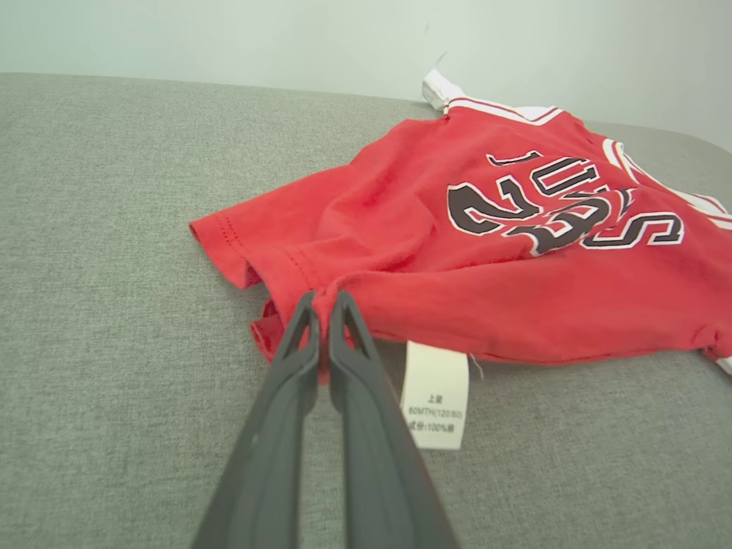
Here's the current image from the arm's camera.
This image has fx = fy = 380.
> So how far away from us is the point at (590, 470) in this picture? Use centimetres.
About 16.8cm.
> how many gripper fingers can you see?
there are two gripper fingers in view.
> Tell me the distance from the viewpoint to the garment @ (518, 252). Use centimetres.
About 19.2cm.
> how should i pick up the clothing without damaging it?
pinch a fold of the fabric gently and lift it slowly so it doesn't snag or stretch.
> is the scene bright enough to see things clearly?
yes, it's brightly and fairly evenly lit, so things are easy to see.
